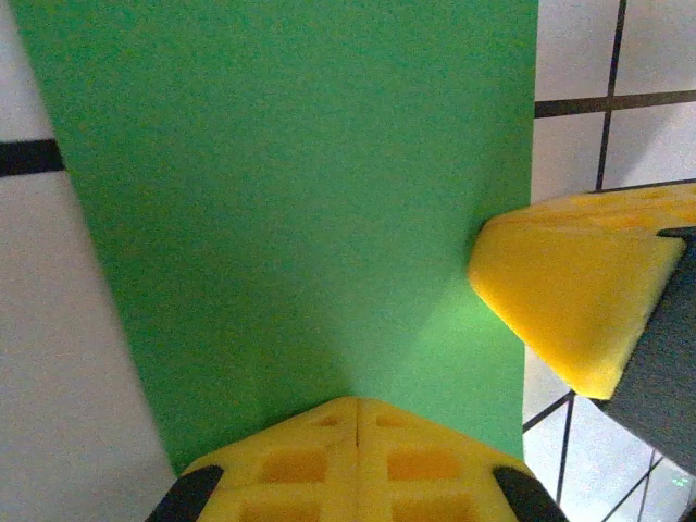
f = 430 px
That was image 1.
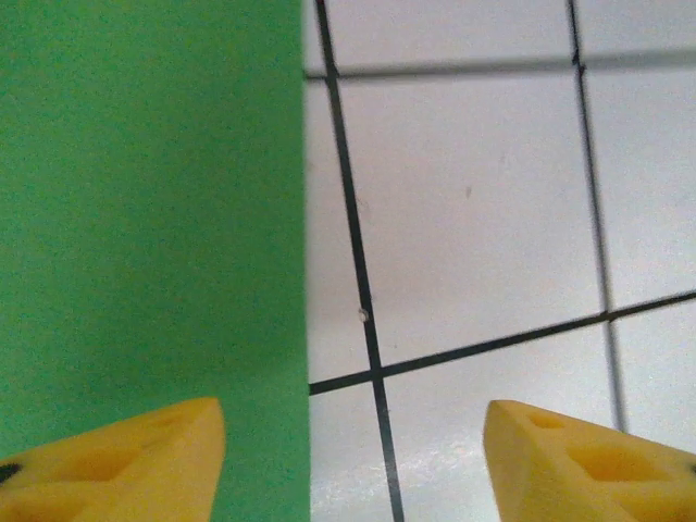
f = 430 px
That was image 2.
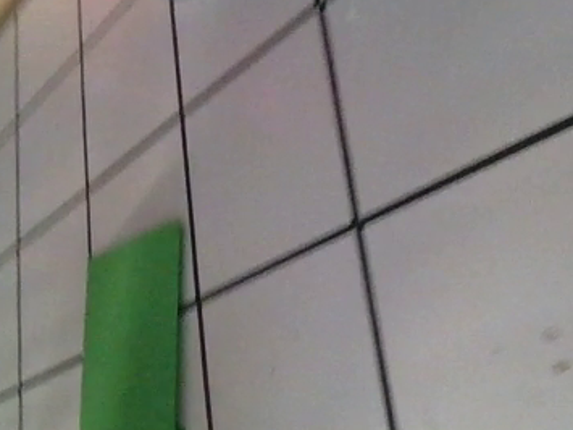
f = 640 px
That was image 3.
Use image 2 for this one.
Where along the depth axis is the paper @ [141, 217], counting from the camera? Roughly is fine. 13 cm
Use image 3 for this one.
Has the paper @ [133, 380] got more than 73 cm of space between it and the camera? No
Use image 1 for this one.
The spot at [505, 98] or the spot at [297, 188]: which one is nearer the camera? The spot at [297, 188]
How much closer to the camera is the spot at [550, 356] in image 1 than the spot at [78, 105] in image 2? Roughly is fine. 4 cm
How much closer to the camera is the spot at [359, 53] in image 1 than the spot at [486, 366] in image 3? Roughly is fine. 11 cm
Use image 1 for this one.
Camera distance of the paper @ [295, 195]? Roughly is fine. 7 cm
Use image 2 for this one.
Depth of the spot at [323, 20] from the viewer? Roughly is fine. 14 cm
